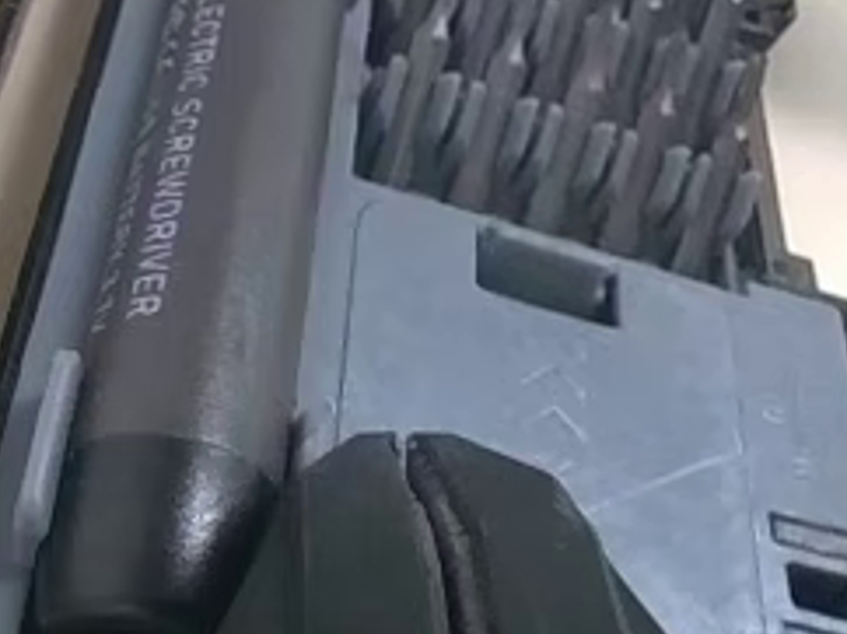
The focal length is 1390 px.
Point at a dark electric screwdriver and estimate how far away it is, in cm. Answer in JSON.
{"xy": [176, 464], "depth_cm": 10.0}
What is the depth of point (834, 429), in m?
0.130
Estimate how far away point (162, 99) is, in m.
0.125
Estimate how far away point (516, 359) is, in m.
0.123
